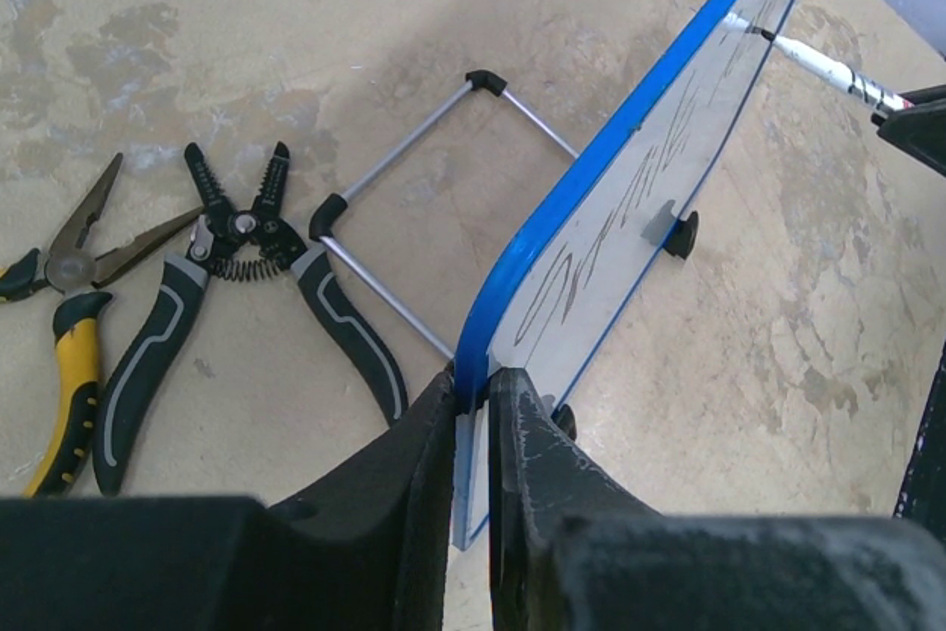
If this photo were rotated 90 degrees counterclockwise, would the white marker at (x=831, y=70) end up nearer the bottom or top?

Top.

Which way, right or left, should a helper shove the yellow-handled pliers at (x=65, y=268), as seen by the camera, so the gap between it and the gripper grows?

Left.

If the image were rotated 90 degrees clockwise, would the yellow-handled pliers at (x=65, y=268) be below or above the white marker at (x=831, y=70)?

Above.

